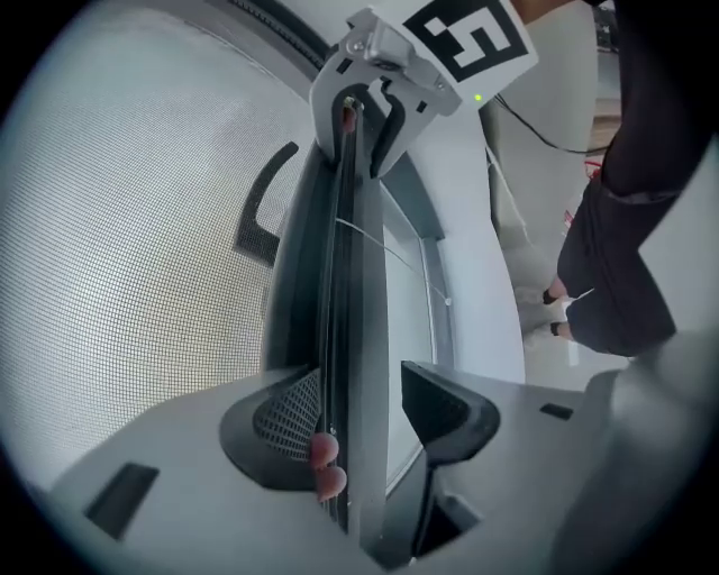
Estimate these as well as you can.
Checking: how far is pixel [316, 327] from my camera right now?
A) 156 mm B) 99 mm
B
Between the bar at [354, 338] and pixel [447, 217], which is at greater depth?
A) pixel [447, 217] B) the bar at [354, 338]
A
Distance of the bar at [354, 338] relative to pixel [316, 327]?
A) 49 mm B) 24 mm C) 12 mm D) 6 mm
B
Give me the depth of pixel [408, 390].
A) 85 mm B) 182 mm
A
closer to camera: pixel [306, 186] or pixel [322, 405]?
A) pixel [322, 405] B) pixel [306, 186]
A
Compute the norm of the vector from pixel [306, 186] to pixel [337, 338].
A) 158 mm B) 111 mm C) 225 mm D) 320 mm
B
distance from camera to pixel [462, 300]?
A) 353 mm B) 107 mm C) 194 mm D) 642 mm
D
How far apart, point to point, are pixel [462, 300] and pixel [322, 405]?
A) 715 mm B) 381 mm
A
